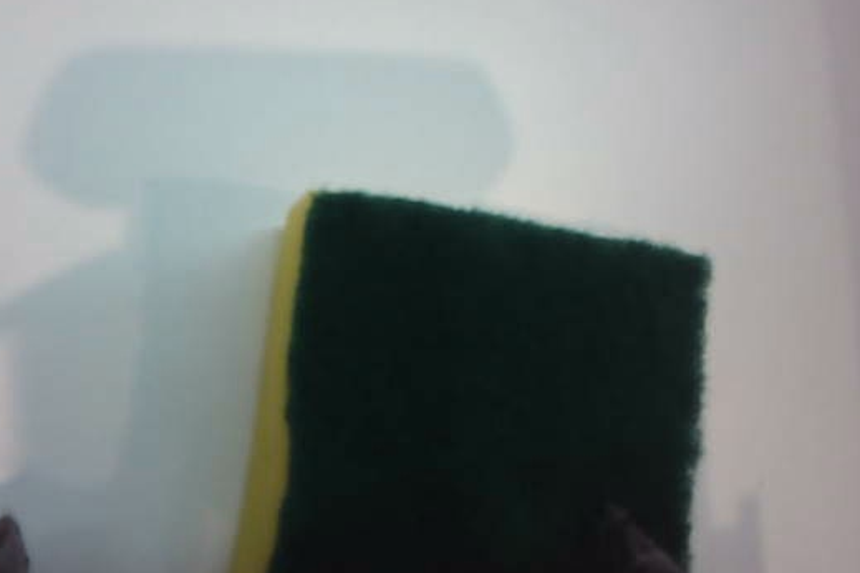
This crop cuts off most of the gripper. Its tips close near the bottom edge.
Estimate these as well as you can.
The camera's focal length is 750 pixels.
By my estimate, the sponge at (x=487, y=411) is eleven centimetres from the camera.
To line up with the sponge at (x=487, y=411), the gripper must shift right.
